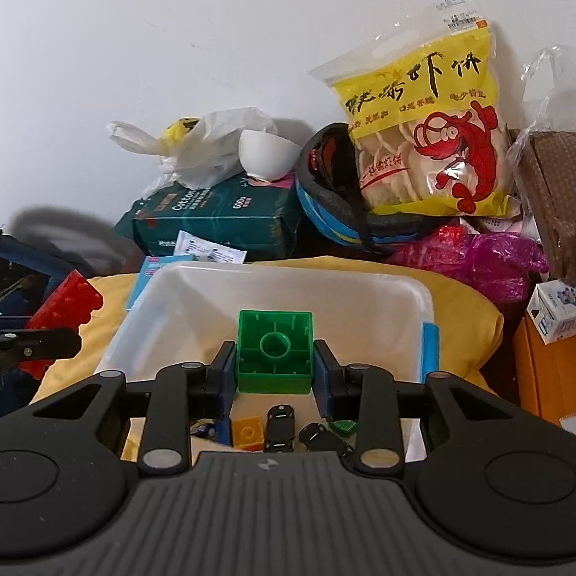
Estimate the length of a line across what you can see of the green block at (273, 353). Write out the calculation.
Physical span ≈ 3.0 cm
Opposite edges: (273, 394), (275, 311)
Span in pixels = √((275 - 273)² + (394 - 311)²) = 83 px
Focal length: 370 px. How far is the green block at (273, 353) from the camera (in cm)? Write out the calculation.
Distance = focal length · physical span / span in pixels = 370 · 3.0 / 83 = 13.4 cm
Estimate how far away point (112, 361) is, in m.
0.303
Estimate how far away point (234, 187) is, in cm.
59.0
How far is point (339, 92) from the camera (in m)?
0.534
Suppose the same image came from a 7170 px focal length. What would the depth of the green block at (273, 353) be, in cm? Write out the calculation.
Distance = focal length · physical span / span in pixels = 7170 · 3.0 / 83 = 259.2 cm
